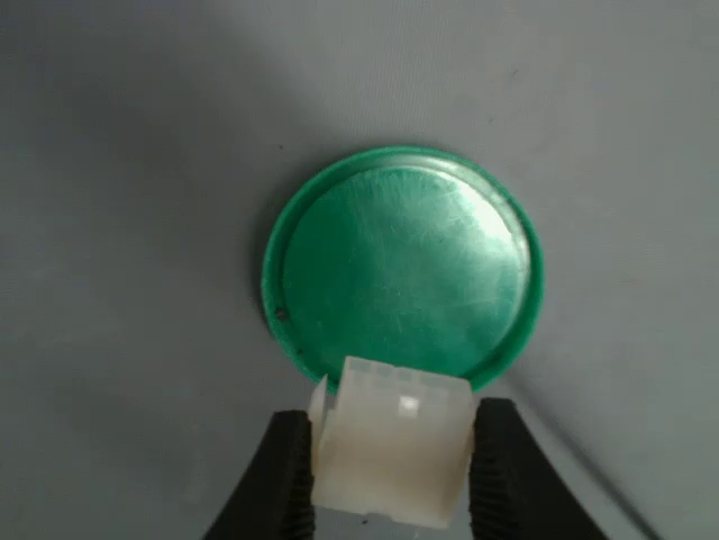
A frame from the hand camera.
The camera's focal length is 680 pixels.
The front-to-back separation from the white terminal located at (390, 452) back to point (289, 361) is 11.1 cm.
